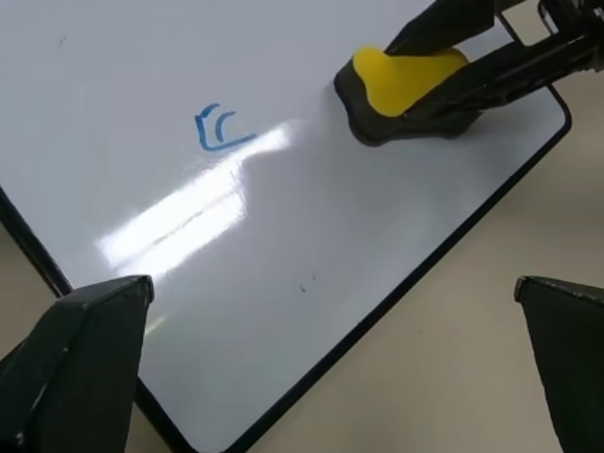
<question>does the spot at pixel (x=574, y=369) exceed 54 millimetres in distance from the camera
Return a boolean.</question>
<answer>True</answer>
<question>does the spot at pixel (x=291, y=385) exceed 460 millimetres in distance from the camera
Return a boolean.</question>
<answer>False</answer>
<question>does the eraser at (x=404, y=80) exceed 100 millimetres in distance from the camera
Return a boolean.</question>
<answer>True</answer>
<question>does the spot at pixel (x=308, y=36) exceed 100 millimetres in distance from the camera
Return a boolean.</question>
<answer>True</answer>
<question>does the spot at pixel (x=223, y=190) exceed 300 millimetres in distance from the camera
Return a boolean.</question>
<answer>False</answer>
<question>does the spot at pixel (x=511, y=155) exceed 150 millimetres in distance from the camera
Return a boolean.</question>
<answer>True</answer>
